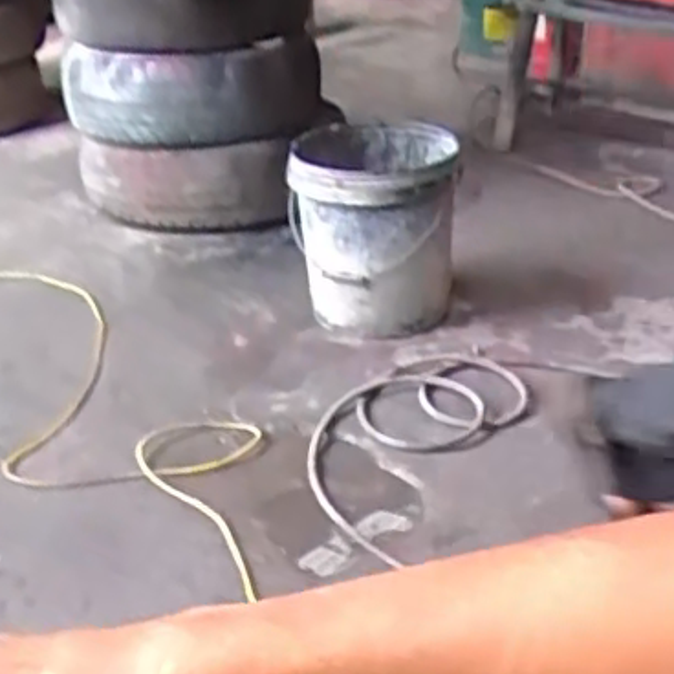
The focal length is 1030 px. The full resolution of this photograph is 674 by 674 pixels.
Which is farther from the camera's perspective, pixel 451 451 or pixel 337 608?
pixel 451 451

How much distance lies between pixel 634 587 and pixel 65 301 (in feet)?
5.480

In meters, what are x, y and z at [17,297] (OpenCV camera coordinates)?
(-0.593, -0.072, 1.947)

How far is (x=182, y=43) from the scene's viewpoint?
2.235 meters

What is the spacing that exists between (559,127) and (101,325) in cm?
133.9

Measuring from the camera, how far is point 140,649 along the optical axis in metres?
0.333

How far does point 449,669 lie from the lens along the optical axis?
32.8cm

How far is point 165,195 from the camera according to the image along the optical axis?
2054mm

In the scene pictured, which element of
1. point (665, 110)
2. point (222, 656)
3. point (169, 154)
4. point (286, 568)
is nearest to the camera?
point (222, 656)

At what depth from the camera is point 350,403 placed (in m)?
1.569

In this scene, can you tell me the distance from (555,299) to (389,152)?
44.4 centimetres

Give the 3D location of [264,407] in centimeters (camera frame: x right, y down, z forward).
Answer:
(-10.9, 10.7, 156.7)

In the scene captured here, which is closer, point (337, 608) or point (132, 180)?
point (337, 608)

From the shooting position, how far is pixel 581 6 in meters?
2.479

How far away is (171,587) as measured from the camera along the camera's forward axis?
128.5cm

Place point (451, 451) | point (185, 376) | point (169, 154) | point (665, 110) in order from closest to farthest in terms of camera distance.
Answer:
point (451, 451) → point (185, 376) → point (169, 154) → point (665, 110)

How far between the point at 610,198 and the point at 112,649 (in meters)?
2.101

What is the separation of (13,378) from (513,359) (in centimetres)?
81.2

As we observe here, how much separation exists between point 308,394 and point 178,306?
1.311ft

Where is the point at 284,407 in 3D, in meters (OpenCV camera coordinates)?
(-0.079, 0.107, 1.565)

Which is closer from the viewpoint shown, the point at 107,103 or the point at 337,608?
the point at 337,608

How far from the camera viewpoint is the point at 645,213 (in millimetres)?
2157

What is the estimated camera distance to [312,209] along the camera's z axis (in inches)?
66.86
